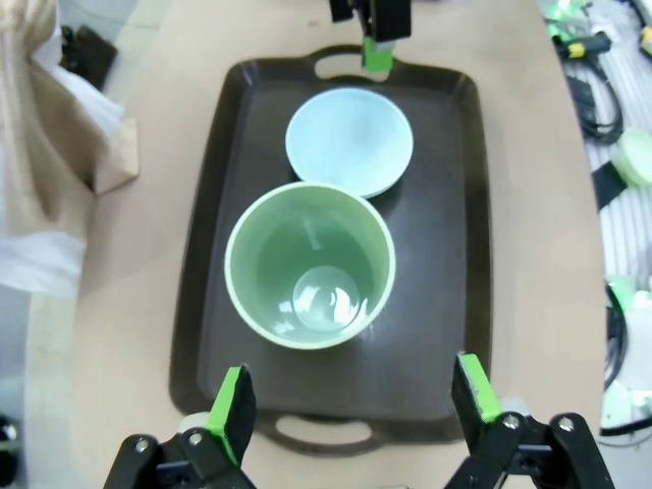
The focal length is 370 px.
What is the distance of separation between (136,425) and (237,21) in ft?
1.735

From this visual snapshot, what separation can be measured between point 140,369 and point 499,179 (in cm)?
43.2

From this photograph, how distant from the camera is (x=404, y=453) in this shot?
301 millimetres

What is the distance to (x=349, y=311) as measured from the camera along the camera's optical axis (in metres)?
0.337

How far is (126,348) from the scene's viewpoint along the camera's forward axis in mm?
342

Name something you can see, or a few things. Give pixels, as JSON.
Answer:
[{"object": "green cup", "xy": [308, 265]}, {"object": "beige cloth", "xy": [46, 122]}]

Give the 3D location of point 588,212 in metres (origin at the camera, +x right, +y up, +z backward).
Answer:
(0.306, 0.044, -0.354)

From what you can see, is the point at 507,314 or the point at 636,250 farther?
the point at 636,250

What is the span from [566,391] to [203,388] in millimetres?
369

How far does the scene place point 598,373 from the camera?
0.309 m

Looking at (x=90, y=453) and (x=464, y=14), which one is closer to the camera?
(x=90, y=453)

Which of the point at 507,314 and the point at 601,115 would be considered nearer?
the point at 507,314

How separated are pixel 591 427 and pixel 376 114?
1.313 feet

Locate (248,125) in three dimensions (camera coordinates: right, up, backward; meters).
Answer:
(-0.087, 0.141, -0.396)

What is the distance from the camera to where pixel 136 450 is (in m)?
0.080

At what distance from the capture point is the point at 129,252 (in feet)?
1.209

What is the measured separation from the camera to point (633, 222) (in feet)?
1.609

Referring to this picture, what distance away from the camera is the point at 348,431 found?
0.305 metres
